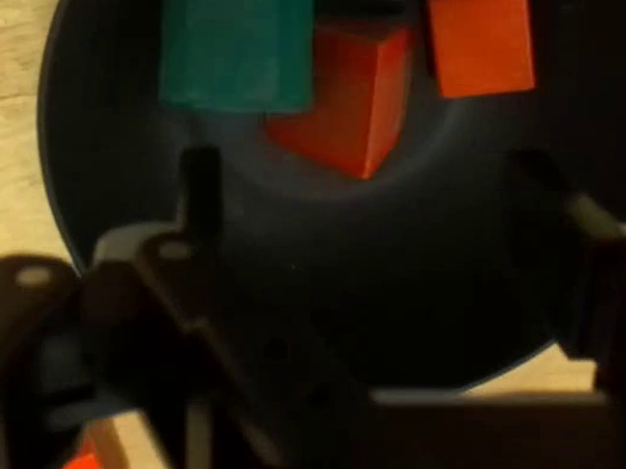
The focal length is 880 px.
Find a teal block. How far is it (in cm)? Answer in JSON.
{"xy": [239, 2], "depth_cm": 23.4}
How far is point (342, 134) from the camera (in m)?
0.254
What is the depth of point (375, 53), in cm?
24.2
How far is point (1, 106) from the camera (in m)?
0.280
